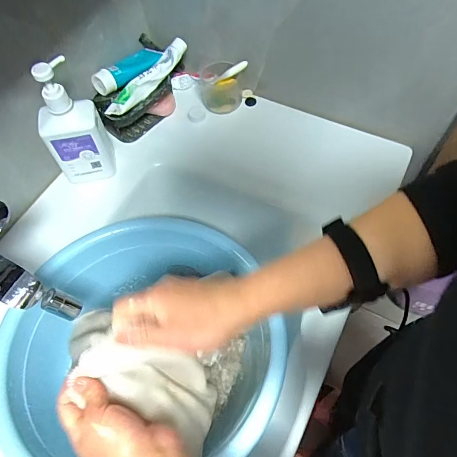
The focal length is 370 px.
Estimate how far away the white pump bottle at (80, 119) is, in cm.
54.9
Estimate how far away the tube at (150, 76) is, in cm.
62.8
